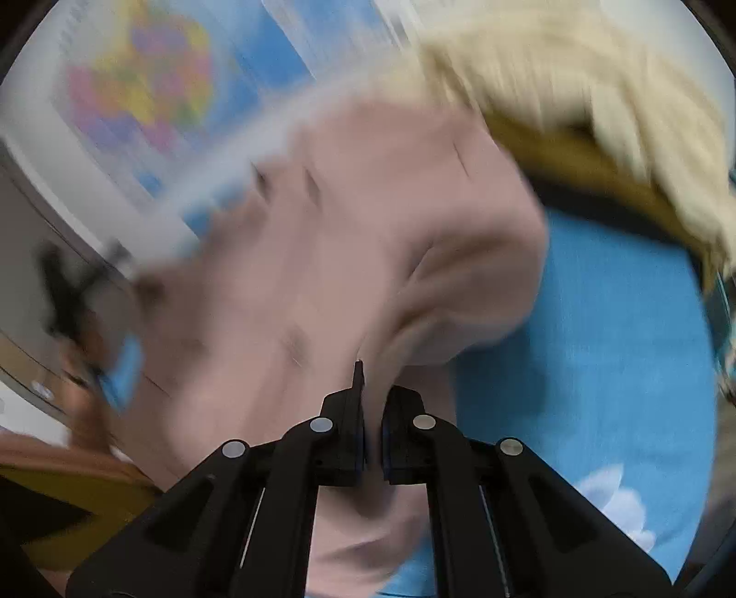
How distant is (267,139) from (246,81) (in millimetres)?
124

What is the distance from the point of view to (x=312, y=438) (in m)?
0.070

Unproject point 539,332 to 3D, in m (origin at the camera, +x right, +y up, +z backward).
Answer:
(0.107, -0.020, -0.153)

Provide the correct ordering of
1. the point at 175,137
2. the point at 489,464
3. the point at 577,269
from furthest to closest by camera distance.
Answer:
1. the point at 175,137
2. the point at 577,269
3. the point at 489,464

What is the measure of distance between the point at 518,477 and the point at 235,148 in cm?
61.4

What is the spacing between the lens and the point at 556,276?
0.165 metres

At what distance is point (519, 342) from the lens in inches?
6.17

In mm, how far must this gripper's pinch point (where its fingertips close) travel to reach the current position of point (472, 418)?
70

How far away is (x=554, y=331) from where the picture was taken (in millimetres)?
149

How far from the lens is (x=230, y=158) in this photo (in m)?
0.486

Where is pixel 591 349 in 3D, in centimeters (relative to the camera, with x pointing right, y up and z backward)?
(13.5, -3.0, -13.0)

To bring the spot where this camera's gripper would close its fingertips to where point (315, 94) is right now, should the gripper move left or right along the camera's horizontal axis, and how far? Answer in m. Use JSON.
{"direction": "left", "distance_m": 0.080}

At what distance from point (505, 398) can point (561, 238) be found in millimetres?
128

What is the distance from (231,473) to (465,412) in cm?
13.4

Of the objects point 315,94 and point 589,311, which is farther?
point 315,94

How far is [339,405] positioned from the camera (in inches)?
3.49

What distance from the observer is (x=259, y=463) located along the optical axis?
0.064m

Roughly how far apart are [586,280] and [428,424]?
6.34 inches

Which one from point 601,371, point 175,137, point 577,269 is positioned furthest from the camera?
point 175,137

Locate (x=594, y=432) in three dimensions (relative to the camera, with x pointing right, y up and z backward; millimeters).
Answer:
(125, -73, -106)

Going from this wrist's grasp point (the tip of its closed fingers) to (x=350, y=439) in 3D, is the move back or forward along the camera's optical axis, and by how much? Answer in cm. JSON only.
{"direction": "back", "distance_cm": 5.6}

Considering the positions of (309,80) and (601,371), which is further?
(309,80)

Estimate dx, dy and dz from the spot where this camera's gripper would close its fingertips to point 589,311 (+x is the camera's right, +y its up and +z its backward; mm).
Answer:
(141, 29, -12)

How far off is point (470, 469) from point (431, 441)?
15 mm

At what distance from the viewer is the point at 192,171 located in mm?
532

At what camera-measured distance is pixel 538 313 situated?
16.0 centimetres

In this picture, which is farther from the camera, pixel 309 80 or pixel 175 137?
pixel 175 137
